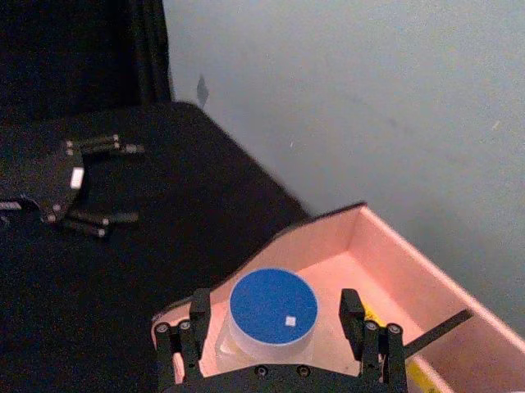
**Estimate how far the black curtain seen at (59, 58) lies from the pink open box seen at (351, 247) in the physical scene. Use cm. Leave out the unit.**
79.8

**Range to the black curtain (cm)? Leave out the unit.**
74.1

